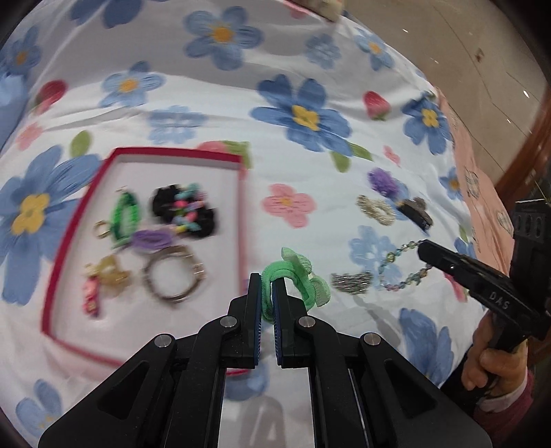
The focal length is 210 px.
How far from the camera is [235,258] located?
23.9cm

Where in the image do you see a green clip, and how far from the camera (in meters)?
(124,214), 0.223 meters

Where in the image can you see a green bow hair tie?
(295, 279)

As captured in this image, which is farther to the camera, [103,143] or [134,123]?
[134,123]

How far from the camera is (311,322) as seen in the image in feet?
0.256

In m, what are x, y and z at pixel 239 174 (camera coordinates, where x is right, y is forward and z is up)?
(-0.040, 0.320, 0.080)

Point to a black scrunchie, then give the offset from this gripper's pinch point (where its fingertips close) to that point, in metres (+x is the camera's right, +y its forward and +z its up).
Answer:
[186,210], offset (-0.093, 0.107, 0.054)

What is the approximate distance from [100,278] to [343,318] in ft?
0.875

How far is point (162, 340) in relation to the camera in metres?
0.065

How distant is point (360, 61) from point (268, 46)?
0.297 m

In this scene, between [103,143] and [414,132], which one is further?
[414,132]

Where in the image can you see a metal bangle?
(172,275)

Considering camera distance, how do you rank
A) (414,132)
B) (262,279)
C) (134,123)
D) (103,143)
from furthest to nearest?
(414,132) → (134,123) → (103,143) → (262,279)

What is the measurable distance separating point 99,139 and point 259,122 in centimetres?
32.7

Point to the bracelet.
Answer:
(399, 272)

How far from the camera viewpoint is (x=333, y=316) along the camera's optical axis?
218mm

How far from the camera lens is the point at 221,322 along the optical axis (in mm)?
78

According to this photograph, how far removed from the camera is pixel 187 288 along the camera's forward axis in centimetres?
20.3

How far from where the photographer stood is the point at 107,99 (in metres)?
0.292

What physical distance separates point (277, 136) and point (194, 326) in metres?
0.365

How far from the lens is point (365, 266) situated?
281 mm

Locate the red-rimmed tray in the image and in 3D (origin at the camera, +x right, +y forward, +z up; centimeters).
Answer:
[238,206], at (-3.7, 28.6, 2.7)

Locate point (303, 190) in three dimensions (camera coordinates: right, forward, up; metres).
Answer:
(0.062, 0.338, 0.059)
